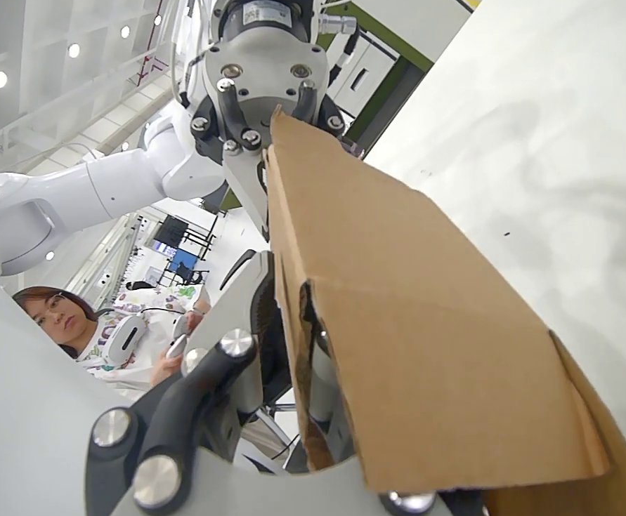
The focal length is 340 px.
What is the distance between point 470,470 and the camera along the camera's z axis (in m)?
0.065

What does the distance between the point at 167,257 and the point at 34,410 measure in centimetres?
556.9

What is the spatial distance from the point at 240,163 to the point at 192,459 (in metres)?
0.142

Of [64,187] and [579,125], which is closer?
[579,125]

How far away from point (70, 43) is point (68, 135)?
153.8 centimetres

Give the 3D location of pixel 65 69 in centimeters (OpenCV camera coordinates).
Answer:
(-399.2, -304.9, 495.2)

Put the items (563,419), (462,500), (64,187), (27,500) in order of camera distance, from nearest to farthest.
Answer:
1. (462,500)
2. (563,419)
3. (27,500)
4. (64,187)

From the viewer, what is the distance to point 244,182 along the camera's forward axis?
0.561 feet

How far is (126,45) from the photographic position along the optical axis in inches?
231.88

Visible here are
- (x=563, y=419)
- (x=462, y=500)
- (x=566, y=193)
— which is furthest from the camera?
(x=566, y=193)

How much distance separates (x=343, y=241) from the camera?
0.098 metres

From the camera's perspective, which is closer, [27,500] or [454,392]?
[454,392]

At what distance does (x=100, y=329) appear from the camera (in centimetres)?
103.0

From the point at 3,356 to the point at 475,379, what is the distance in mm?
435

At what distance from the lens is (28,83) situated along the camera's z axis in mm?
4435

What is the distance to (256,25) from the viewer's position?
7.39 inches

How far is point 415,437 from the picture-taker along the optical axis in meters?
0.065

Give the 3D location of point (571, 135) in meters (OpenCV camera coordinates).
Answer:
(0.207, -0.099, 0.264)

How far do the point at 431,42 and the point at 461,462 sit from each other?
1.518 meters

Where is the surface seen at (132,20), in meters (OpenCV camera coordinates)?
(-3.305, -4.341, 5.664)

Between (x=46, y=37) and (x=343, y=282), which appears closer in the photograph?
(x=343, y=282)

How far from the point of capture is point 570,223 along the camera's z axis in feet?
0.791
